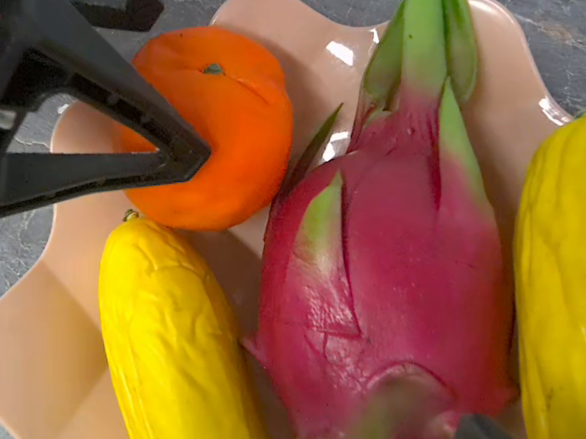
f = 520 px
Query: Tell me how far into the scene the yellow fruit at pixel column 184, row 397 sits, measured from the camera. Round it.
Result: 18 cm
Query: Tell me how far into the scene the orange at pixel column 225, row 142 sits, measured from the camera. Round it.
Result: 18 cm
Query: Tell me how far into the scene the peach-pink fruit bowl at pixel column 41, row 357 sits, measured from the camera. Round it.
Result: 19 cm
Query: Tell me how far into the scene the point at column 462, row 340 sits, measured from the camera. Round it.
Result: 16 cm
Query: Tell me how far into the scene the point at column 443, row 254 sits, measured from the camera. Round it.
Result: 16 cm
